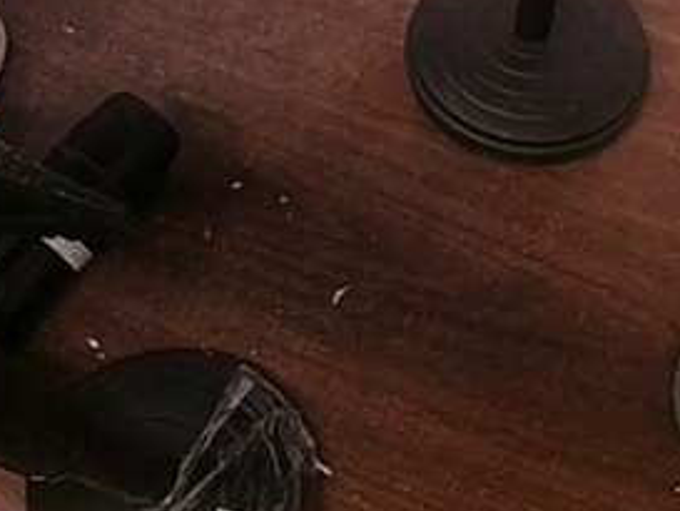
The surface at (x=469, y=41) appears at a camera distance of 35.4 centimetres.
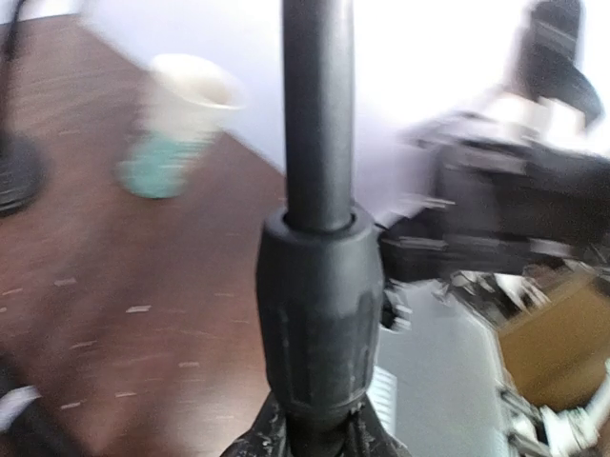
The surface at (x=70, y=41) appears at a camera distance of 36.8 centimetres.
